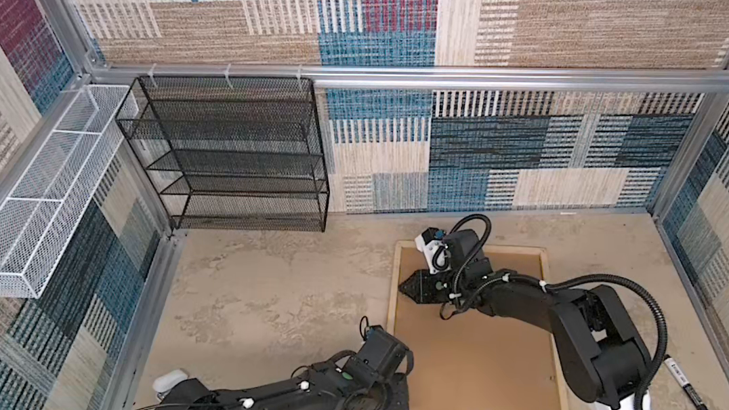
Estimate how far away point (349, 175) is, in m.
1.193
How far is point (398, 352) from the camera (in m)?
0.742
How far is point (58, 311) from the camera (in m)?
0.872
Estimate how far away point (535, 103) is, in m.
1.059
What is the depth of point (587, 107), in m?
1.069
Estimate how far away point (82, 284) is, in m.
0.939
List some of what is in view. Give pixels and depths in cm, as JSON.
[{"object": "black wire mesh shelf", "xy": [219, 152], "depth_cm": 112.4}, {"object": "white wire mesh basket", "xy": [78, 150], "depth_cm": 87.3}]
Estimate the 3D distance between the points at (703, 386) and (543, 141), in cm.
58.3
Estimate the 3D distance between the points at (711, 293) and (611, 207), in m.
0.308
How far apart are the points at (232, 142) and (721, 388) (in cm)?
109.0
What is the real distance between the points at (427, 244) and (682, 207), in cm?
63.1
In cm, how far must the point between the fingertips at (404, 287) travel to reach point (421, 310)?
9.5
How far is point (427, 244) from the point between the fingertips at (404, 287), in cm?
11.6
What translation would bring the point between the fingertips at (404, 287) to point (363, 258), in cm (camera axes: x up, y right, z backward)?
6.1, -9.1, -8.1
